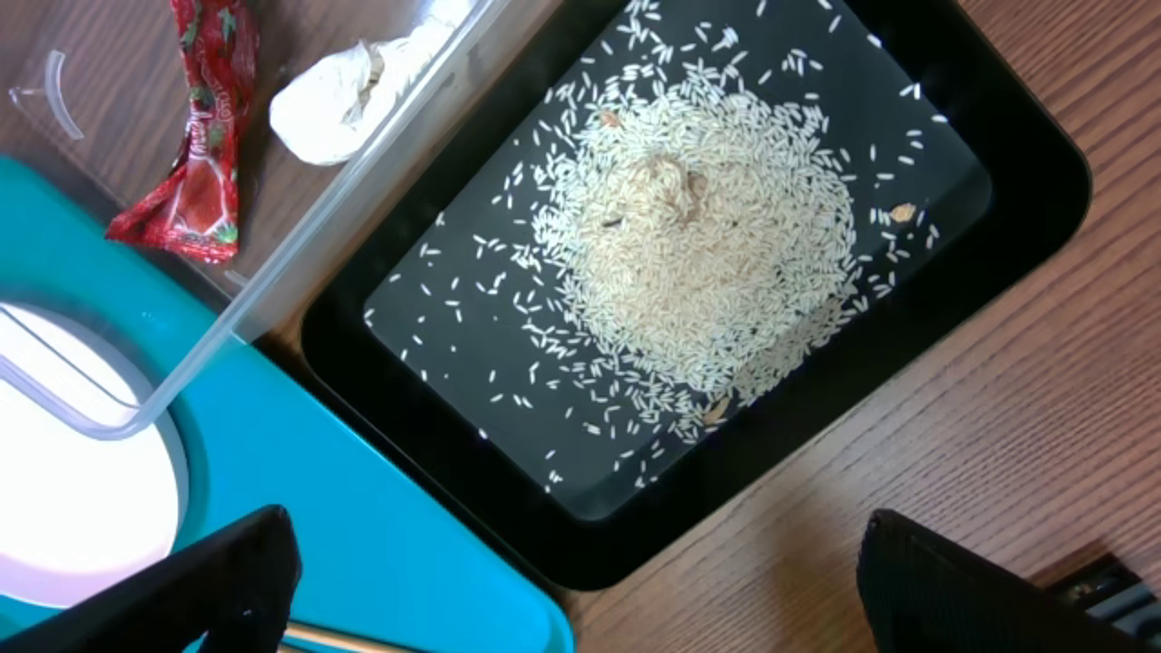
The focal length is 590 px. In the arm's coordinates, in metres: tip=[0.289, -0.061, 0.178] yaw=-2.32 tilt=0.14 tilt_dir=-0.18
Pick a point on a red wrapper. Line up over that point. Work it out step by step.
Red wrapper: pixel (184, 220)
Where the gripper would land: (609, 280)
Gap right in the image ~ -0.200 m
Gap up in the image ~ 0.026 m
Image right, in the arm's axes = (cos(yaw), sin(yaw)) = (cos(-2.32), sin(-2.32)) = (-0.681, -0.732)
Image up, in the arm's axes = (-sin(yaw), cos(yaw)) = (0.732, -0.681)
Move = gap right * image right + gap up * image up = -0.200 * (-0.681, -0.732) + 0.026 * (0.732, -0.681) = (0.155, 0.129) m
Goal = tip + move = (0.289, -0.061) + (0.155, 0.129) = (0.444, 0.068) m
Length of the move = sqrt(0.155**2 + 0.129**2) = 0.202 m
Lined up before the move (within 0.02 m)? 0.202 >= 0.02, so no
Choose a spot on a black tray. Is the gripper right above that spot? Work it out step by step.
Black tray: pixel (1005, 196)
Where the gripper would land: (609, 280)
Gap right in the image ~ 0.163 m
Gap up in the image ~ 0.039 m
Image right, in the arm's axes = (cos(yaw), sin(yaw)) = (cos(-2.32), sin(-2.32)) = (-0.681, -0.732)
Image up, in the arm's axes = (-sin(yaw), cos(yaw)) = (0.732, -0.681)
Move = gap right * image right + gap up * image up = 0.163 * (-0.681, -0.732) + 0.039 * (0.732, -0.681) = (-0.082, -0.146) m
Goal = tip + move = (0.289, -0.061) + (-0.082, -0.146) = (0.207, -0.207) m
Length of the move = sqrt((-0.082)**2 + (-0.146)**2) = 0.167 m
Lined up (within 0.02 m)? 0.167 >= 0.02, so no
